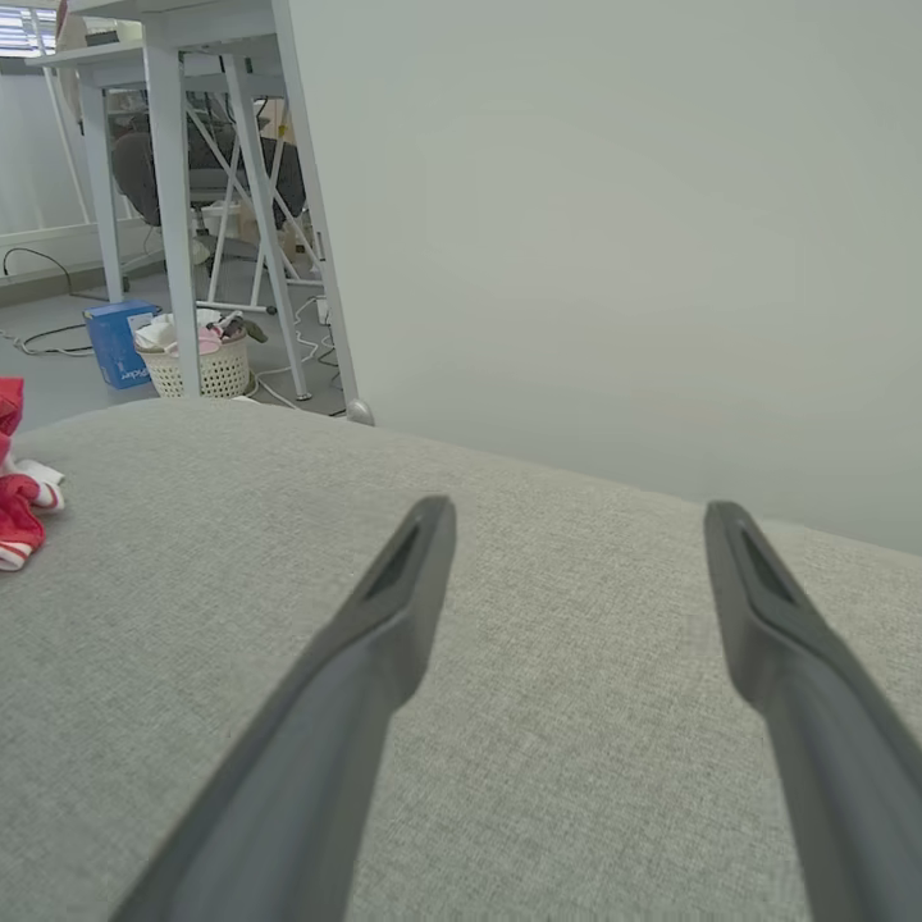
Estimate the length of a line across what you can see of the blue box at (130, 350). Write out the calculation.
True span: about 21.4 cm
Edges: (119, 302), (138, 385)
Apparent span = sqrt((138 - 119)^2 + (385 - 302)^2) = 85 px
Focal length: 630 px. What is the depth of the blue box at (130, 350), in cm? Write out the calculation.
Distance = focal length * true span / apparent span = 630 * 21.4 / 85 = 158.6 cm
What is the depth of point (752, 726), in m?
0.216
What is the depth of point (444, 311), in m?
0.690
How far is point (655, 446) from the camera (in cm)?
61.5
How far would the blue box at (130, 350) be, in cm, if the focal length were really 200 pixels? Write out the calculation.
Distance = focal length * true span / apparent span = 200 * 21.4 / 85 = 50.4 cm
